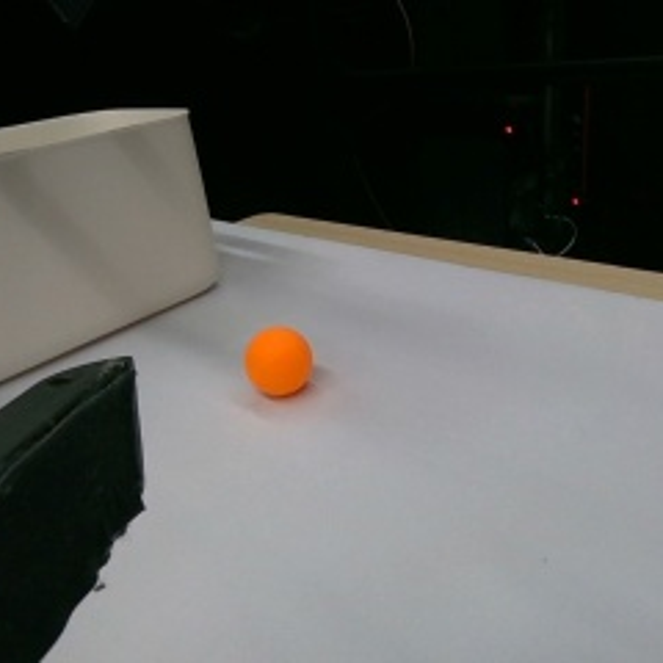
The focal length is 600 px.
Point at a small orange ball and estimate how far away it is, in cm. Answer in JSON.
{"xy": [277, 360], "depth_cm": 33.8}
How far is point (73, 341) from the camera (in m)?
0.441
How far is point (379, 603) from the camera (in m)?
0.224
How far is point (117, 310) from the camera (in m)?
0.461
